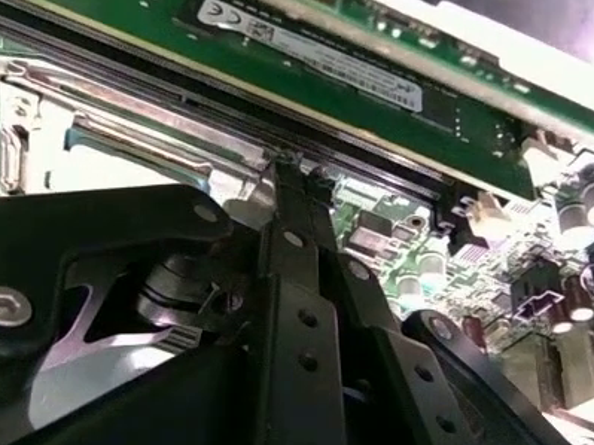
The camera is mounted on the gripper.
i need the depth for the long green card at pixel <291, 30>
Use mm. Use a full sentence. The depth of the long green card at pixel <291, 30> is 121 mm.
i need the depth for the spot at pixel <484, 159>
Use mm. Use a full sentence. The depth of the spot at pixel <484, 159> is 120 mm.
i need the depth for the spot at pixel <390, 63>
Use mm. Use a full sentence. The depth of the spot at pixel <390, 63> is 128 mm.
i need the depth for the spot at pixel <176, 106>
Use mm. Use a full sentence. The depth of the spot at pixel <176, 106> is 150 mm.
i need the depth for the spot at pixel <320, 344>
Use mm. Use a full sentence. The depth of the spot at pixel <320, 344> is 87 mm.
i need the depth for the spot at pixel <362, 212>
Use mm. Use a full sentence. The depth of the spot at pixel <362, 212> is 171 mm.
